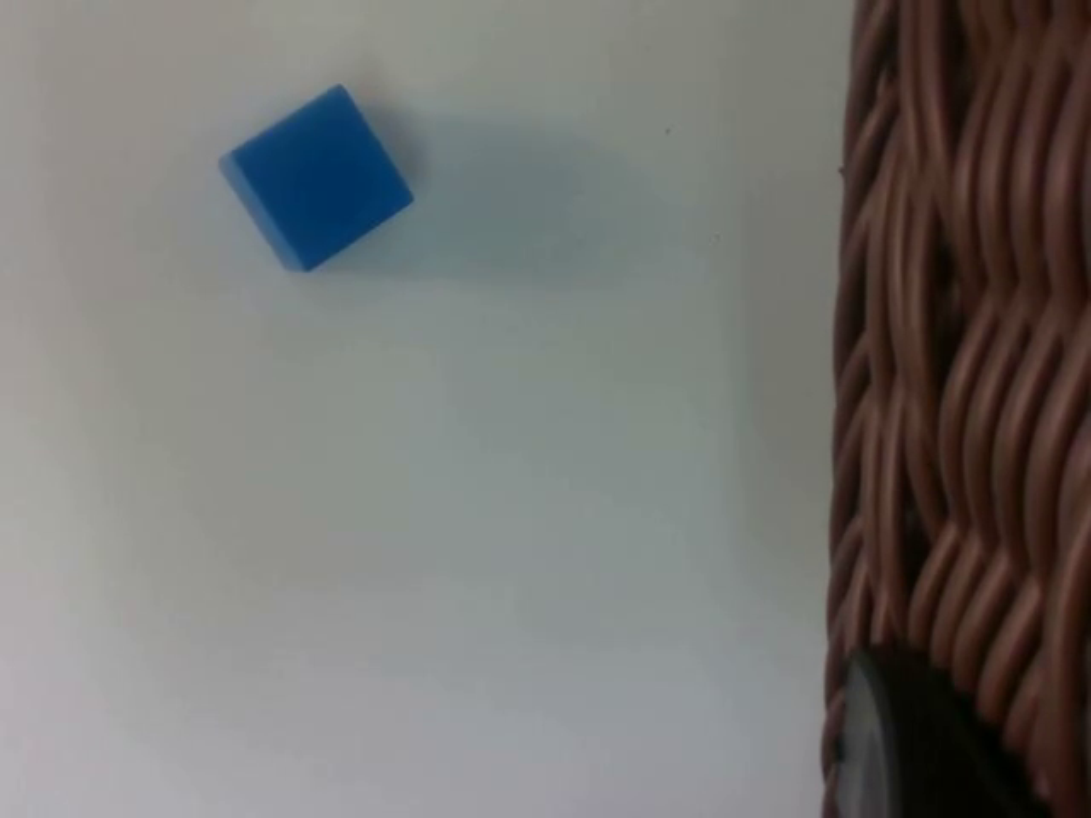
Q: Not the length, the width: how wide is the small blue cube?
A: 0.035 m
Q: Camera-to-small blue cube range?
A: 0.237 m
